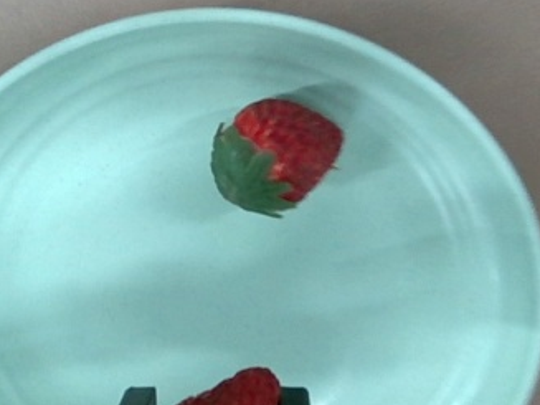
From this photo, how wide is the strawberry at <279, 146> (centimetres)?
Around 3.0 cm, I'd say.
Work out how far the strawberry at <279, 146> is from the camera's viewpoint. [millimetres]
Depth: 163 mm.
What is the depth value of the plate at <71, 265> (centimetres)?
Its depth is about 20.3 cm.
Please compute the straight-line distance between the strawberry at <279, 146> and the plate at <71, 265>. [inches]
About 3.3 in apart.
